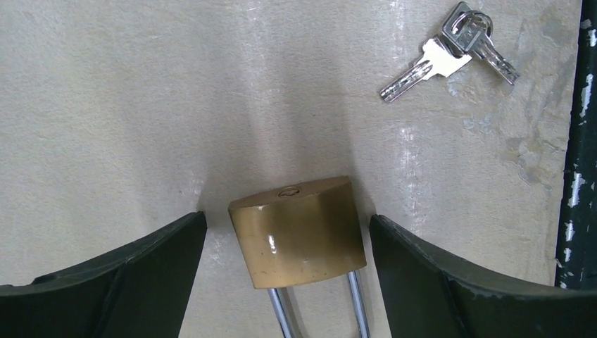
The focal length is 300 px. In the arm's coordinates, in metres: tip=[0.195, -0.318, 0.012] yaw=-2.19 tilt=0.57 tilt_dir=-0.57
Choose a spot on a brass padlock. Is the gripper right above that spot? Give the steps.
Brass padlock: pixel (295, 221)
Going straight down, the gripper lands at: (286, 221)
Offset right in the image ≈ 0.005 m
Offset up in the image ≈ 0.007 m
Image right, in the arm's axes = (cos(yaw), sin(yaw)) = (cos(-2.19), sin(-2.19)) = (-0.580, -0.814)
Image up, in the arm's axes = (-sin(yaw), cos(yaw)) = (0.814, -0.580)
Move = offset right × image right + offset up × image up = 0.005 × (-0.580, -0.814) + 0.007 × (0.814, -0.580) = (0.003, -0.008) m
New position = tip + move = (0.195, -0.318) + (0.003, -0.008) = (0.198, -0.326) m
Length of the move = √(0.003² + (-0.008)²) = 0.009 m
Lined up (within 0.02 m)? 0.009 < 0.02, so yes
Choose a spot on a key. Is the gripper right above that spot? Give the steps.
Key: pixel (438, 63)
Going straight down, the gripper lands at: (286, 221)
Offset right in the image ≈ 0.064 m
Offset up in the image ≈ 0.074 m
Image right, in the arm's axes = (cos(yaw), sin(yaw)) = (cos(-2.19), sin(-2.19)) = (-0.580, -0.814)
Image up, in the arm's axes = (-sin(yaw), cos(yaw)) = (0.814, -0.580)
Move = offset right × image right + offset up × image up = 0.064 × (-0.580, -0.814) + 0.074 × (0.814, -0.580) = (0.023, -0.095) m
New position = tip + move = (0.195, -0.318) + (0.023, -0.095) = (0.218, -0.413) m
Length of the move = √(0.023² + (-0.095)²) = 0.098 m
Lined up (within 0.02 m)? 0.098 ≥ 0.02, so no
